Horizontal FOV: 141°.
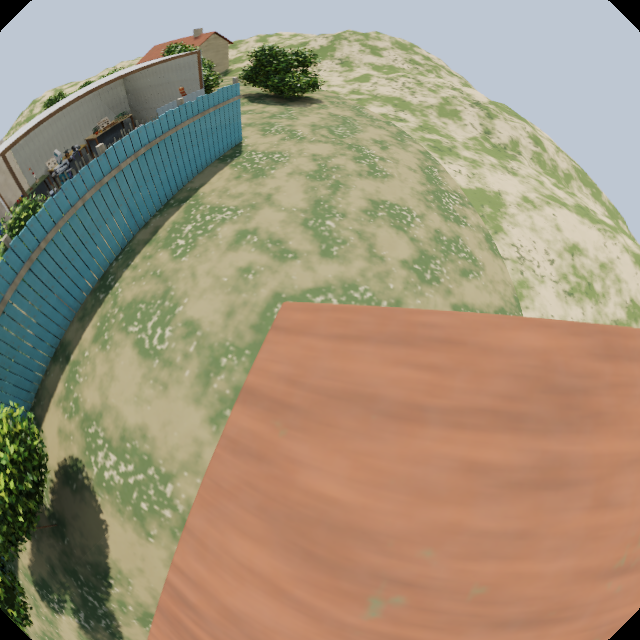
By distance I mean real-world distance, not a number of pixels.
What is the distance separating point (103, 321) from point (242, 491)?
3.488 m

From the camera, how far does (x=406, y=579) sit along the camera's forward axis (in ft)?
0.580

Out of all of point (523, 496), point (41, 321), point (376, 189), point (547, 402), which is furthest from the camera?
point (376, 189)

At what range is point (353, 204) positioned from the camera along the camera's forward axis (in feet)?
12.940

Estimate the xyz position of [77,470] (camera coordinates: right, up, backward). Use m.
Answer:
(-2.763, -1.715, -1.658)

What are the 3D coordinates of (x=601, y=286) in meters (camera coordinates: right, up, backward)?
(5.957, 0.709, -3.115)

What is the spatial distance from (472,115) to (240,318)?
36.536 ft

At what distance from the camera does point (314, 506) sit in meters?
0.273

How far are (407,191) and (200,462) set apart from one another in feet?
17.434

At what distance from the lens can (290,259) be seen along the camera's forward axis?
3.248 metres

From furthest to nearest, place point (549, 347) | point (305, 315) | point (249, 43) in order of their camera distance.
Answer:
point (249, 43)
point (305, 315)
point (549, 347)

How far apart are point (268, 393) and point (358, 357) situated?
0.155 metres

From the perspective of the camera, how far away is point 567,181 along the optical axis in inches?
225.66

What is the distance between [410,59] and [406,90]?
5.203 meters

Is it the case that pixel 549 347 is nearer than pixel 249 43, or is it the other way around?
pixel 549 347

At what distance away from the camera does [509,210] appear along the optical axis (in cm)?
445.2

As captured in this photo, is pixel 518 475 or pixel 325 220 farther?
pixel 325 220

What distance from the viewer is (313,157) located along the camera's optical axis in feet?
15.112

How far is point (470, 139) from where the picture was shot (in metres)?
6.358

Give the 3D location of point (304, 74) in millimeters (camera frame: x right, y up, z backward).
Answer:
(-525, 8319, -5993)

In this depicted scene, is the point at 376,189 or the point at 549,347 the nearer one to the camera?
the point at 549,347

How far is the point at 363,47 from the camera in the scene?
8.644 metres

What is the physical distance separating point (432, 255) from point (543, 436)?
12.683ft
